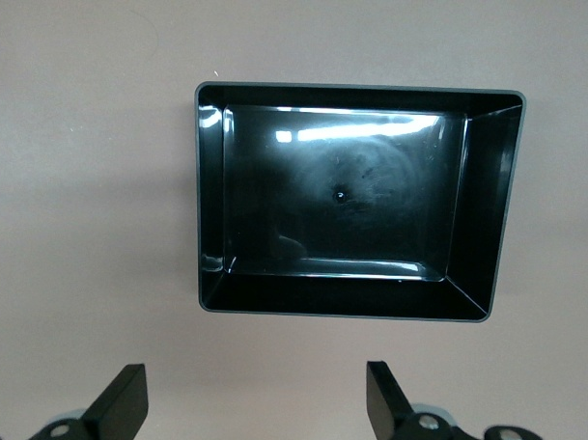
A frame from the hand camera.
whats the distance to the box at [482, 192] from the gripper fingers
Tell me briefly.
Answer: The Euclidean distance from the gripper fingertips to the box at [482, 192] is 375 millimeters.
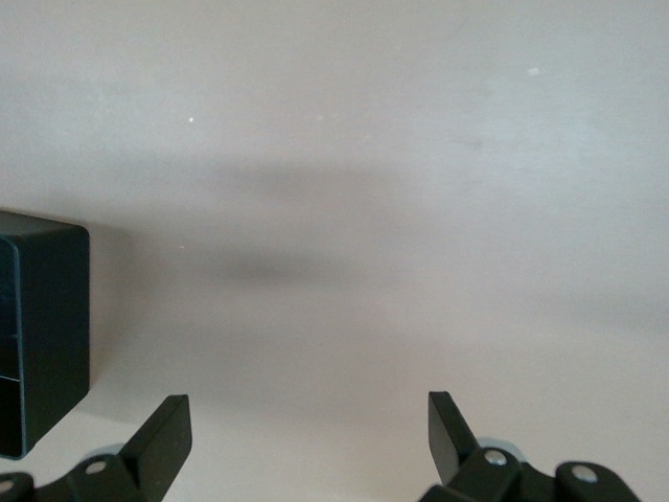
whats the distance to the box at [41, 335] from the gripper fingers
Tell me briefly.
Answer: The Euclidean distance from the gripper fingertips to the box at [41, 335] is 372 millimeters.
